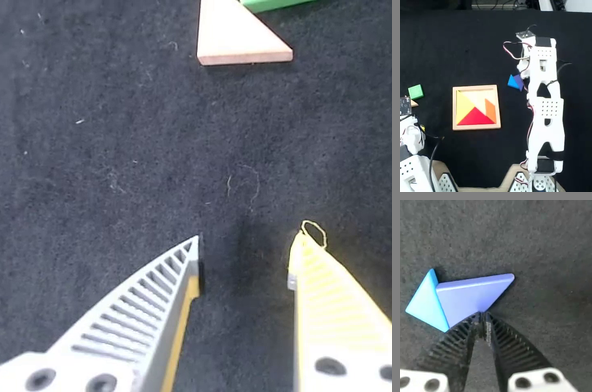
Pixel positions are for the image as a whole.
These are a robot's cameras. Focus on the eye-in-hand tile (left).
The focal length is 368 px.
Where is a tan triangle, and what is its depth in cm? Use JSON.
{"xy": [239, 37], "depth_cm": 14.3}
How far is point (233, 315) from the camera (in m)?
0.143
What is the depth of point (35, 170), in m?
0.169
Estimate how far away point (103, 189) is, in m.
0.160
